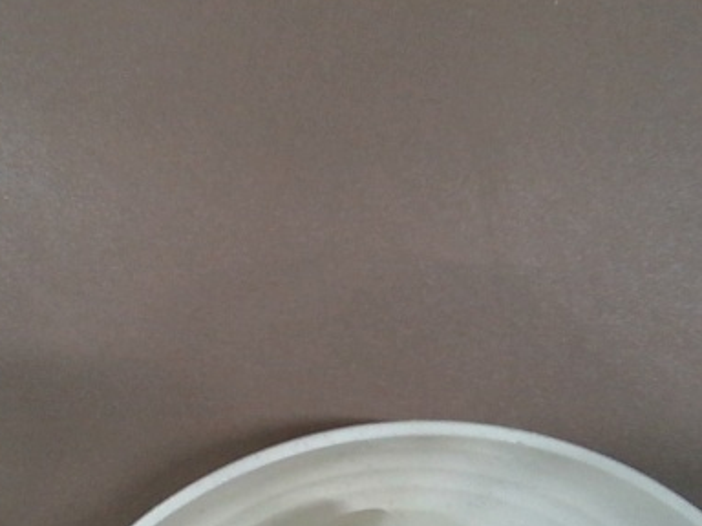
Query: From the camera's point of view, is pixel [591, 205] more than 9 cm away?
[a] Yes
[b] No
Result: a
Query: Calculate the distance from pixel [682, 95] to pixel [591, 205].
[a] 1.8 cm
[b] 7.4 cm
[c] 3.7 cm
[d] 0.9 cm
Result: c
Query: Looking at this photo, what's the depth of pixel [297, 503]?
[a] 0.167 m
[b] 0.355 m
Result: a
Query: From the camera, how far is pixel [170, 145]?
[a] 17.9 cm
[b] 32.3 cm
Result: a
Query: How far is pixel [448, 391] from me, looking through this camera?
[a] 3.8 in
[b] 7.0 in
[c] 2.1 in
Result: b
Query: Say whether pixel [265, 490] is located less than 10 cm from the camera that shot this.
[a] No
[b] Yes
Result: a
